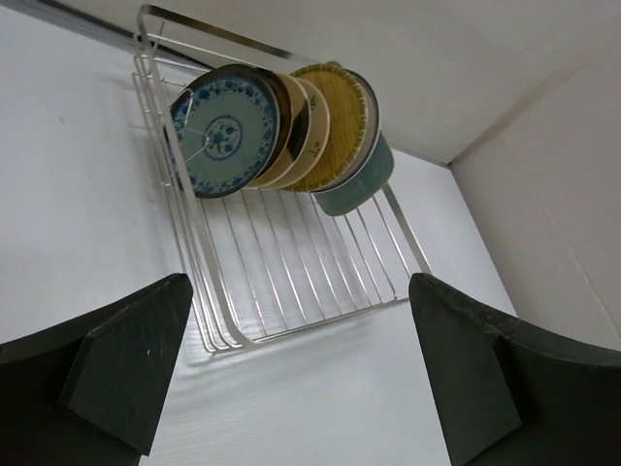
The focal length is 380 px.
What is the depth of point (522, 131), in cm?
93.1
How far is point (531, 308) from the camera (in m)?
0.87
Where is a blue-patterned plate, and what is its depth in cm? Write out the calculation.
Pixel: (227, 133)
Opposite edges: (212, 72), (247, 184)
Span in pixels = sqrt((247 - 212)**2 + (184 - 72)**2) = 117 px
Actual span ~ 13.9 cm
Distance from the camera = focal length * actual span / span in pixels = 380 * 13.9 / 117 = 45.1 cm
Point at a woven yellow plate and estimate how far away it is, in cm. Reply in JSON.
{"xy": [343, 94], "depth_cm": 48.9}
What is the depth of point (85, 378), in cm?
8.3
